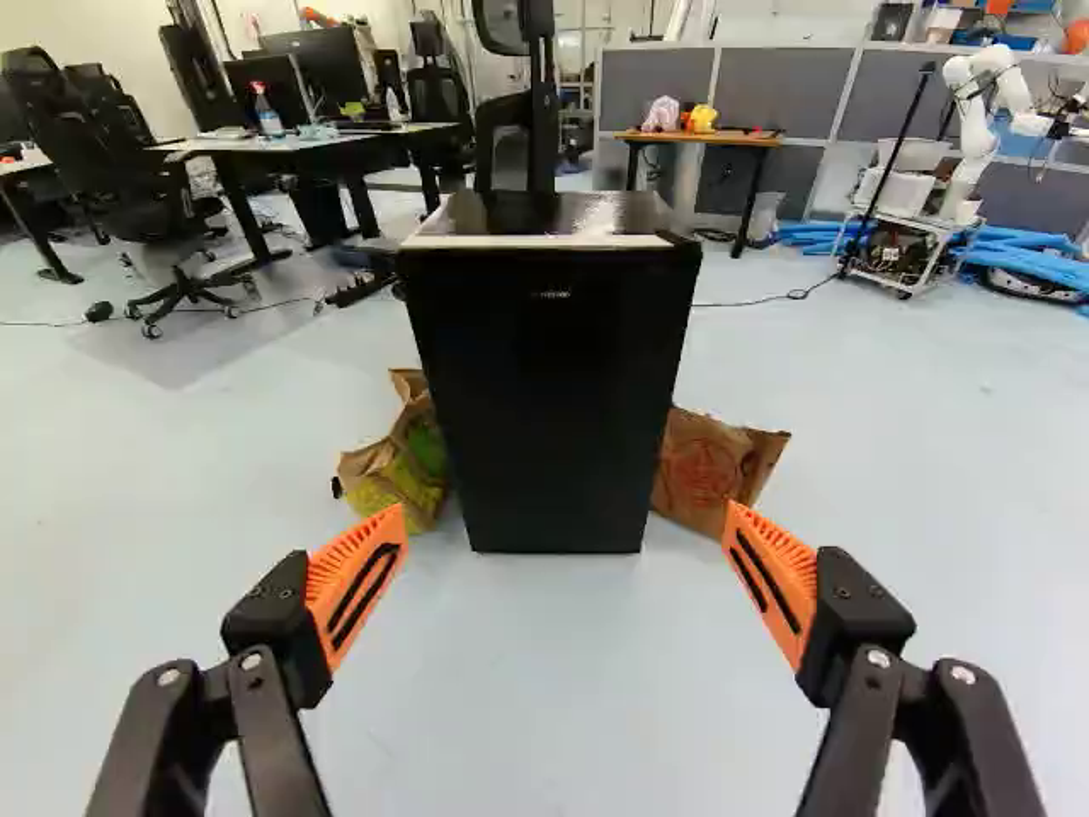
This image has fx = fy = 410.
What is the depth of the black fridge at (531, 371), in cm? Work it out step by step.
Actual span ~ 44.2 cm
Endpoints: (426, 371), (676, 371)
Span in pixels = 676 - 426 = 250 px
Depth = focal length * actual span / span in pixels = 410 * 44.2 / 250 = 72.5 cm
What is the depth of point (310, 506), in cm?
122.5
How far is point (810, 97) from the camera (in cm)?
254.8
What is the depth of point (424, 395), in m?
1.192
